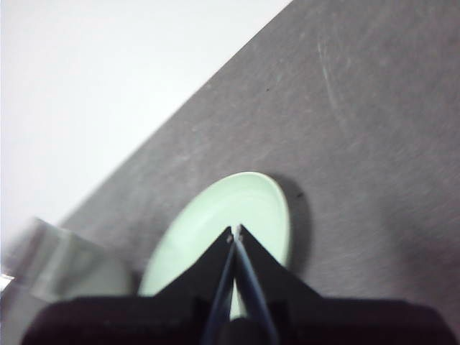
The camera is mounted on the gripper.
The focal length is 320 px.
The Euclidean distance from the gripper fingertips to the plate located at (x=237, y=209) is 21.7 cm.
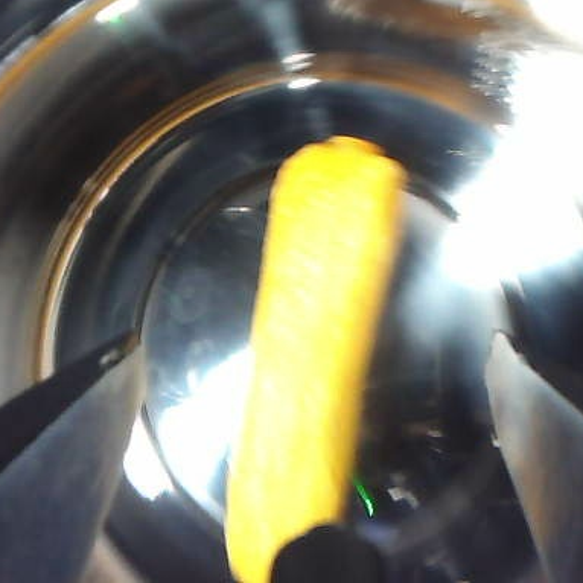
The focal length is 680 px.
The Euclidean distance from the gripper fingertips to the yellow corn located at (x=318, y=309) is 6.2 cm.
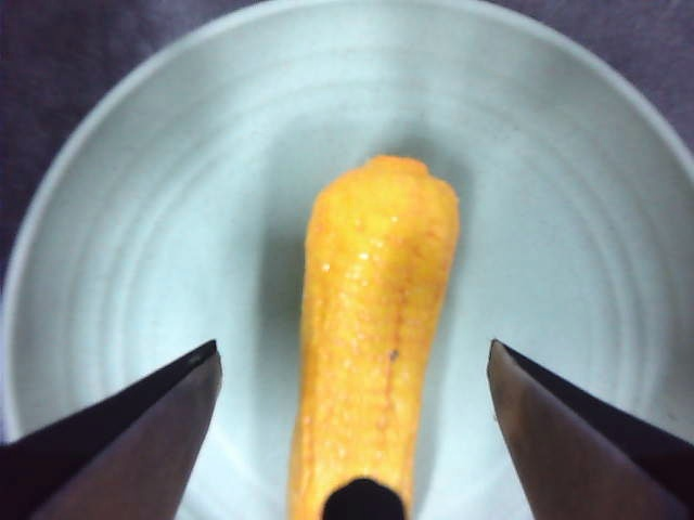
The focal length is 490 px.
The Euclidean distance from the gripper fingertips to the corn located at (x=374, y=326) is 2.0 cm.
